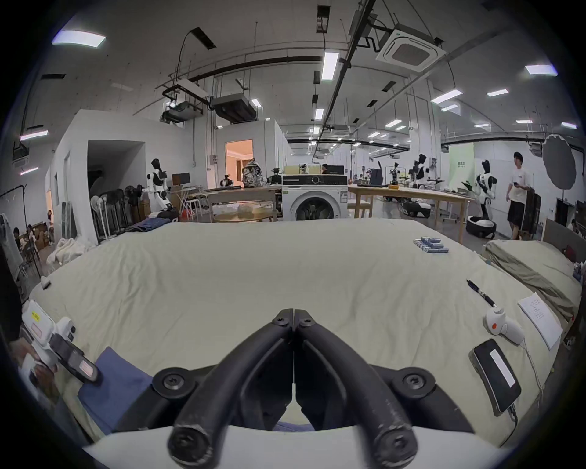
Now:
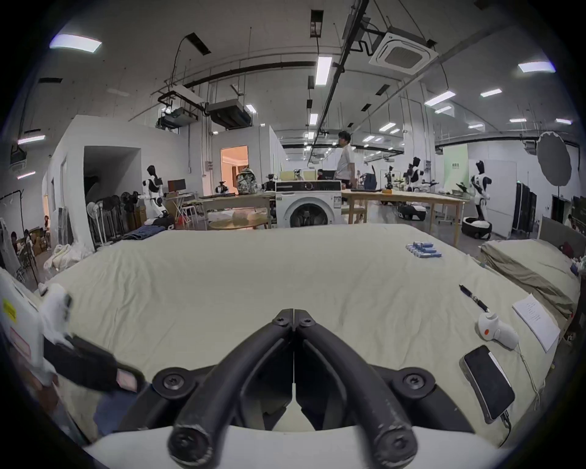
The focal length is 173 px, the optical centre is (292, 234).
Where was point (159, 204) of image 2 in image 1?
[164, 197]
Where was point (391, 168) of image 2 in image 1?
[396, 164]
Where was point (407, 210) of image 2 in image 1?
[412, 207]
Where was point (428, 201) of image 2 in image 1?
[433, 198]
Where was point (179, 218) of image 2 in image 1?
[183, 211]
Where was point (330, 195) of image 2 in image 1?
[337, 190]
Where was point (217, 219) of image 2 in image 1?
[222, 212]
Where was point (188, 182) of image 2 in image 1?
[193, 176]
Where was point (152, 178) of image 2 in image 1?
[156, 171]
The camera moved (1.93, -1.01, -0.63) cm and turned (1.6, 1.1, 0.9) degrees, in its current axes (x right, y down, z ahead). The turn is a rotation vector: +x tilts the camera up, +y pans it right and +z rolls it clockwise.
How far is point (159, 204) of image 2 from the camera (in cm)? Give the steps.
In image 1: (164, 197)
Lens distortion: too large to triangulate
Depth by eye ≈ 319.1 cm
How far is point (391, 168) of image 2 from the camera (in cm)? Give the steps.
In image 1: (396, 164)
Lens distortion: too large to triangulate
Depth by eye ≈ 567.8 cm
